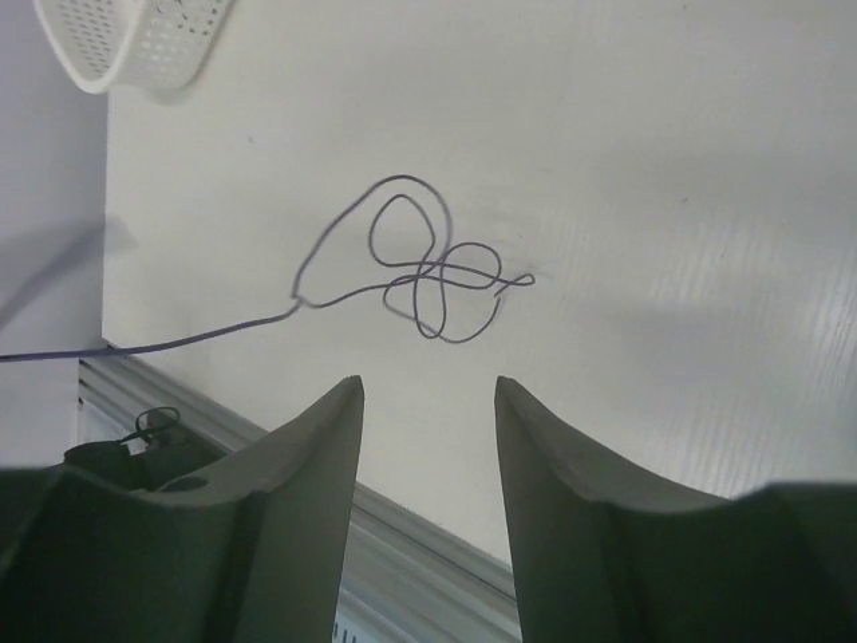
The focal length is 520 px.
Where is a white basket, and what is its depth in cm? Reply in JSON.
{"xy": [143, 43], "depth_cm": 45.1}
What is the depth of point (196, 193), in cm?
54.8
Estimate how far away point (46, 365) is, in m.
0.71
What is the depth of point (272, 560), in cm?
6.8
